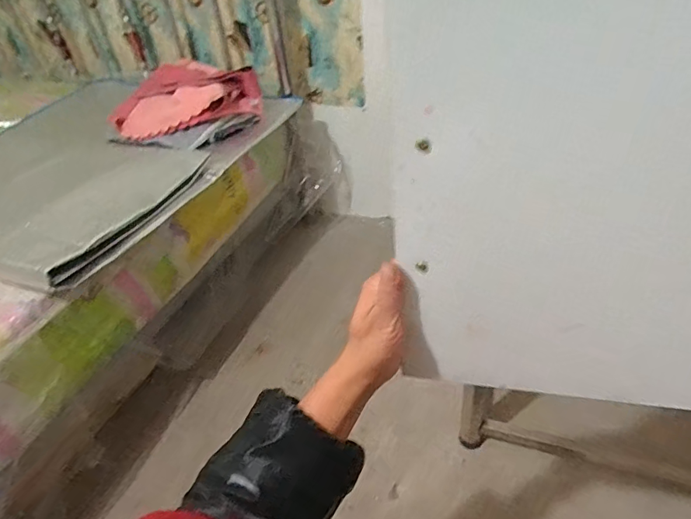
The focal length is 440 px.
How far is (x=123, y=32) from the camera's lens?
150.0 centimetres

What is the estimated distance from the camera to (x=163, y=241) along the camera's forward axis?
95.1cm

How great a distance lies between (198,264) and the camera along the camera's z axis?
107.9cm

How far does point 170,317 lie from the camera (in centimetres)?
102.4

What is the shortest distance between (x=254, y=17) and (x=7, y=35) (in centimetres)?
102.8

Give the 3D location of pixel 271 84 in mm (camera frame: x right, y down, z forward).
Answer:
(-227, -537, 1359)

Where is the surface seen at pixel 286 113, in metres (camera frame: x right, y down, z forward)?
(-0.167, -0.414, 1.255)

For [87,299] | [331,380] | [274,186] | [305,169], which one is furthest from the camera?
[305,169]

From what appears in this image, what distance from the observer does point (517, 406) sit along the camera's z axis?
0.987 meters

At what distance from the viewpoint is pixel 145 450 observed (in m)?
1.000

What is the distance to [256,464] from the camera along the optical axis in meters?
0.350

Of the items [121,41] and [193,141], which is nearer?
[193,141]

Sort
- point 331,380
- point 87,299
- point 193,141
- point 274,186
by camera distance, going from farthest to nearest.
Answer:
point 274,186
point 193,141
point 87,299
point 331,380

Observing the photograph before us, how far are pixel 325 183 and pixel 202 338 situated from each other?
0.642 m

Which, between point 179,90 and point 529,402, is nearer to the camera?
point 529,402

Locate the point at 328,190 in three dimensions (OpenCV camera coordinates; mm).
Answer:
(-57, -236, 1523)

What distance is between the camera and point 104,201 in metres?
0.967

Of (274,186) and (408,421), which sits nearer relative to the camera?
(408,421)

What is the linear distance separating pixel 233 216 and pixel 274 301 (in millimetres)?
285

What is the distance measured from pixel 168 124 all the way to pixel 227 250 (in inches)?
14.82

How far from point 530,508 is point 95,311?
89.0 cm

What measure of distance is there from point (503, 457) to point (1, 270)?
1028 millimetres

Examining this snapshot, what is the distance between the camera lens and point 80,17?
1.544m
